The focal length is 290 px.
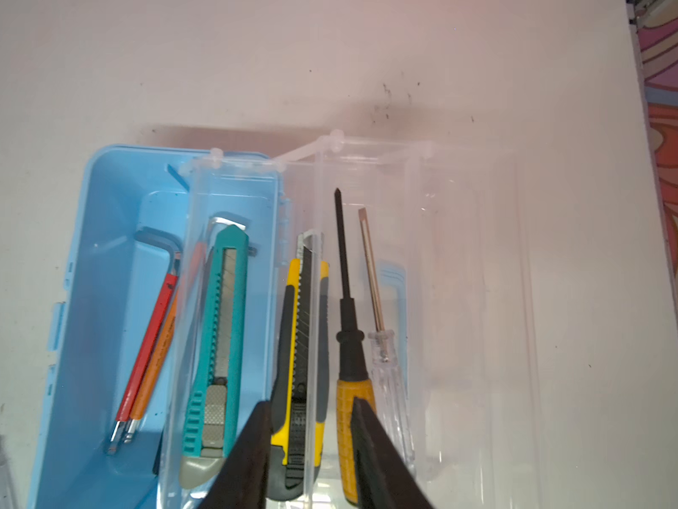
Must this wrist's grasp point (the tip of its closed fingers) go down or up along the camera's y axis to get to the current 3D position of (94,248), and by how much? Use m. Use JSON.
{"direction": "up", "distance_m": 0.055}

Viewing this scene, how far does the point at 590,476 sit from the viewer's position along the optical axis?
0.977ft

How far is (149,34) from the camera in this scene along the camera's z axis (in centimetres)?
30.2

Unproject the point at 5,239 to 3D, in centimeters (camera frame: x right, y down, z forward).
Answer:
(-33.5, -1.4, 24.7)

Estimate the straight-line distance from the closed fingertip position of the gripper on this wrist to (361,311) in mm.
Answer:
86

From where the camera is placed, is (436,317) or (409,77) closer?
(436,317)

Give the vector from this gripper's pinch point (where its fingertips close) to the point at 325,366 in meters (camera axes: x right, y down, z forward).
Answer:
(0.003, 0.016, 0.086)

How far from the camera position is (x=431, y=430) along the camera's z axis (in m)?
0.282

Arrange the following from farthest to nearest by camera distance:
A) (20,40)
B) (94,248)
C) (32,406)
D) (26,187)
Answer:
(20,40) > (26,187) > (32,406) > (94,248)

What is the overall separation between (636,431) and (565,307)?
12.2 centimetres

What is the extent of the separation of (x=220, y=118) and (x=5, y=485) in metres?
0.378

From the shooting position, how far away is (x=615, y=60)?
0.382m

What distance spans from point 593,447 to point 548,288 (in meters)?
0.143

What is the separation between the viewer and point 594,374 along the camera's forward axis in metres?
0.315

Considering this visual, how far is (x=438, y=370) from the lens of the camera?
0.292m

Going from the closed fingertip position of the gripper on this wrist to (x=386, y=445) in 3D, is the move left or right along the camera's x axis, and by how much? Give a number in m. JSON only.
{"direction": "right", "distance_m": 0.024}

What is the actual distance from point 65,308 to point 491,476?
0.385 metres

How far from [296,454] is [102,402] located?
0.184 meters

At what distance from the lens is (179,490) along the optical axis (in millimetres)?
169

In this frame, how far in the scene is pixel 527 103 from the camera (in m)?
0.356

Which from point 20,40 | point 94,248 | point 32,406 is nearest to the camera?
point 94,248

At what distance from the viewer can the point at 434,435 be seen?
0.282 metres

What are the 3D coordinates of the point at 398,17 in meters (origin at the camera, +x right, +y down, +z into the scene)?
(0.069, -0.267, 0.351)

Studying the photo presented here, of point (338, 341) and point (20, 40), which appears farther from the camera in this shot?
point (20, 40)

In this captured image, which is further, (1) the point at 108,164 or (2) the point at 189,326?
(1) the point at 108,164

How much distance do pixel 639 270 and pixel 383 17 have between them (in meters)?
0.385

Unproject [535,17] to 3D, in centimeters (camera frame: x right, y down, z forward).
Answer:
(23.8, -27.2, 37.8)
